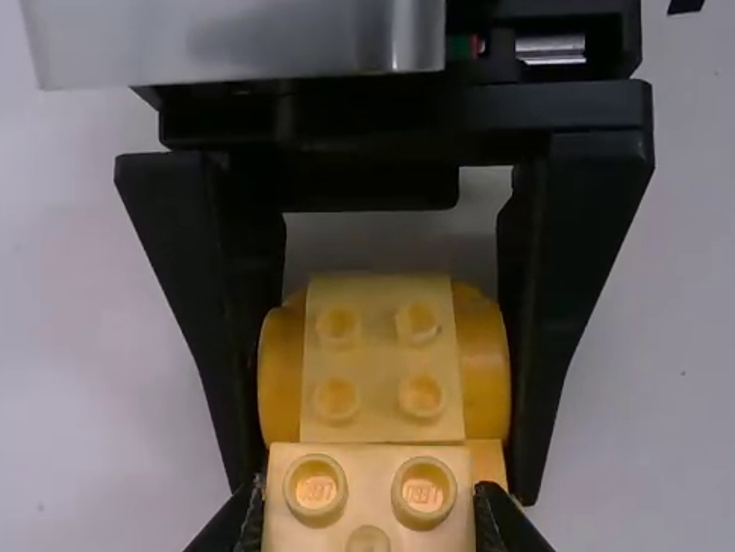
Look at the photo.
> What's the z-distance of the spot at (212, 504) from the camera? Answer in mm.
144
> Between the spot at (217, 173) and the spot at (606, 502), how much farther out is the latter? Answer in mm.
24
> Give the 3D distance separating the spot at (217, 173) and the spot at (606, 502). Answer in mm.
116
